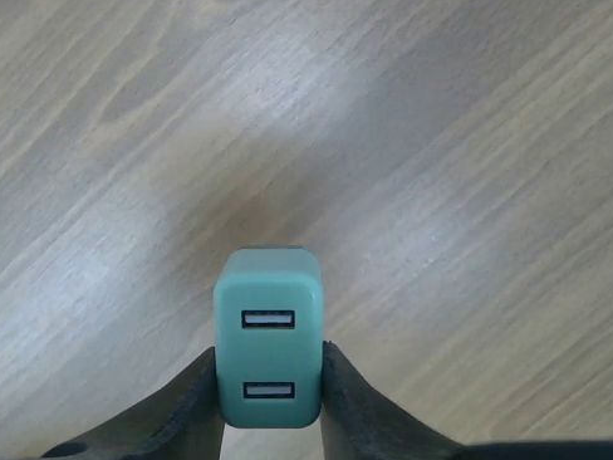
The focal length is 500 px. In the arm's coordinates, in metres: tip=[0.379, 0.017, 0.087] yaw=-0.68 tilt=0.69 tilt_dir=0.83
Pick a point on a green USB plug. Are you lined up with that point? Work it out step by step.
Green USB plug: pixel (269, 353)
Going straight down, the gripper lands at: (272, 358)
Offset right in the image ≈ -0.001 m
Offset up in the image ≈ 0.009 m
Image right, in the arm's axes = (cos(yaw), sin(yaw)) = (cos(-0.68), sin(-0.68)) = (0.778, -0.629)
Image up, in the arm's axes = (-sin(yaw), cos(yaw)) = (0.629, 0.778)
Move = offset right * image right + offset up * image up = -0.001 * (0.778, -0.629) + 0.009 * (0.629, 0.778) = (0.005, 0.008) m
Target = tip + move = (0.379, 0.017) + (0.005, 0.008) = (0.384, 0.025) m
Distance to move = sqrt(0.005^2 + 0.008^2) = 0.009 m
Lined up (within 0.02 m)? 0.009 < 0.02, so yes
